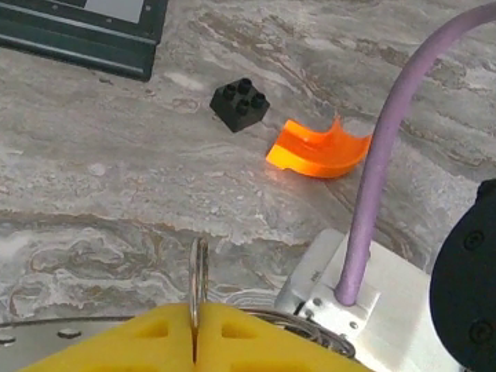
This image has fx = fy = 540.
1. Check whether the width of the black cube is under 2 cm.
Nope
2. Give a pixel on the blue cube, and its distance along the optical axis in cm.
I can't tell, because I don't see any blue cube.
